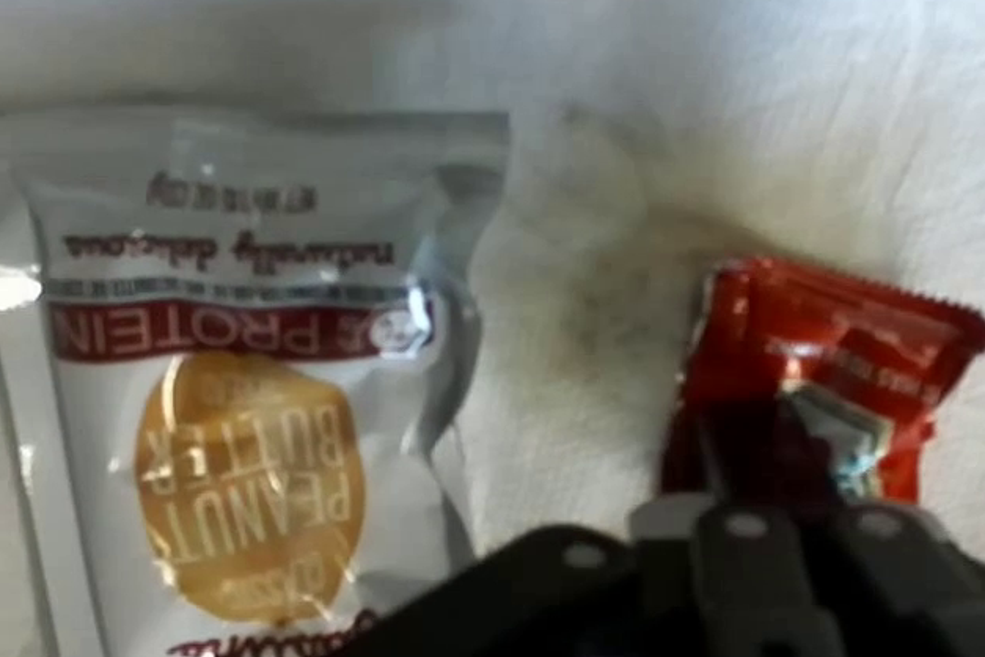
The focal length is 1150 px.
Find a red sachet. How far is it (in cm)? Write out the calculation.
Pixel: (833, 348)
Endpoints: (686, 366), (932, 425)
Apparent size = sqrt((932 - 686)**2 + (425 - 366)**2) = 253 px
True size ~ 3.5 cm
Depth = focal length * true size / apparent size = 1150 * 3.5 / 253 = 15.9 cm
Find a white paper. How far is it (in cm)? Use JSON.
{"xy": [959, 93], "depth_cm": 15.0}
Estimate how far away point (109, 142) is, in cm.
14.9
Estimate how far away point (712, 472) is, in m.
0.147
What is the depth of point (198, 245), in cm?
14.7
